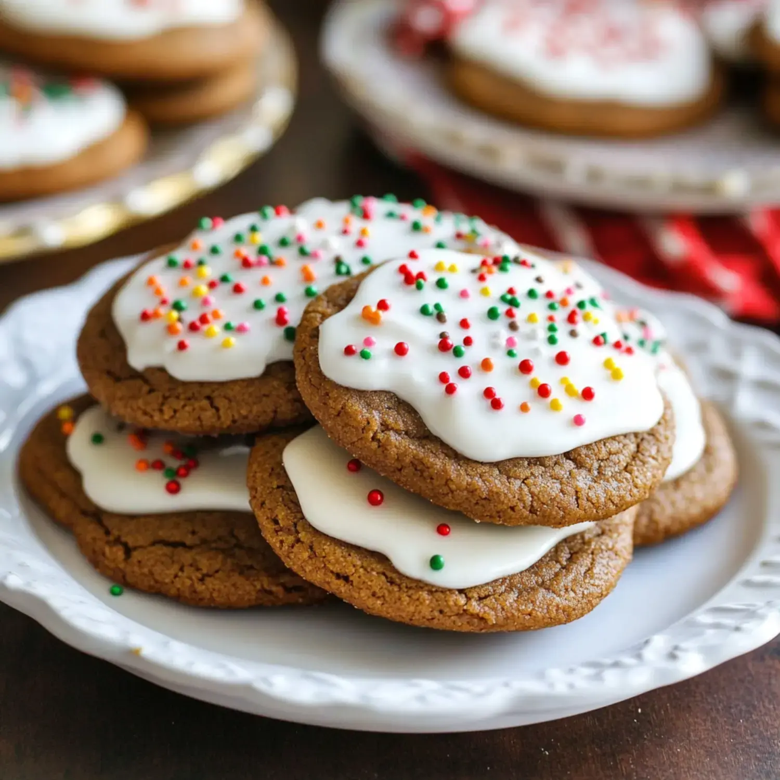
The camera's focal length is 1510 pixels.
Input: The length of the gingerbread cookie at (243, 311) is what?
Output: The real-world length of the gingerbread cookie at (243, 311) comes to approximately 0.078 m.
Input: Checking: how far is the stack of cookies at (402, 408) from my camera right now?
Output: The depth at the stack of cookies at (402, 408) is 0.262 m.
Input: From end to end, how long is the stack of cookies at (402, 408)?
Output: The physical length of the stack of cookies at (402, 408) comes to roughly 0.122 m.
